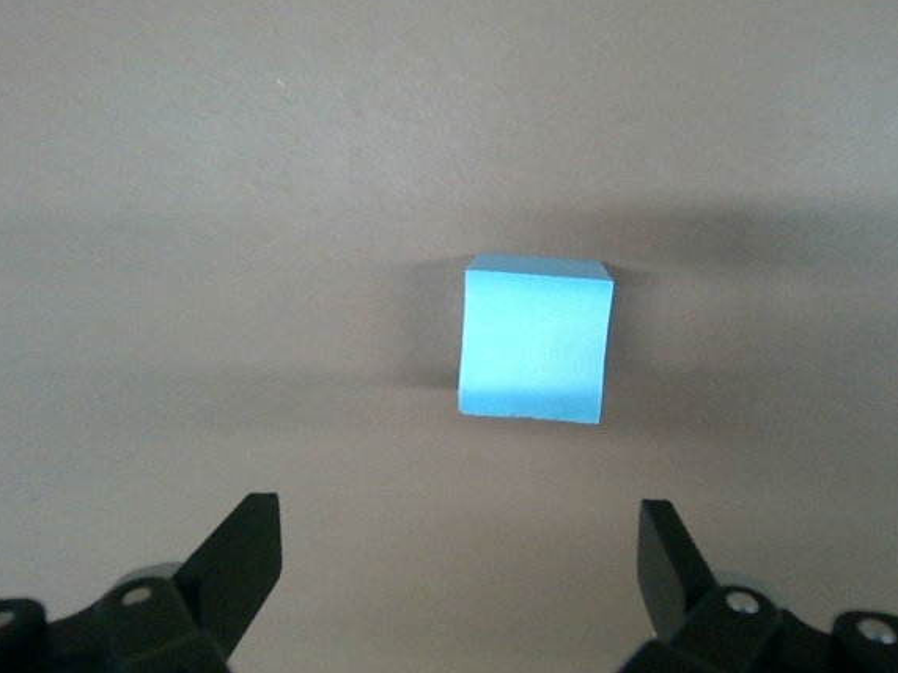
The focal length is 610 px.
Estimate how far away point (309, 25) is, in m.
0.285
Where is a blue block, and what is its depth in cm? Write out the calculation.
Location: (537, 312)
Edge pixels: (463, 332), (606, 343)
Size in pixels = √((606 - 463)² + (343 - 332)²) = 143 px
True size ≈ 5.8 cm
Depth = focal length · true size / size in pixels = 610 · 5.8 / 143 = 24.7 cm
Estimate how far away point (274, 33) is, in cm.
28.6
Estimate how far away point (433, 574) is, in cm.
33.0
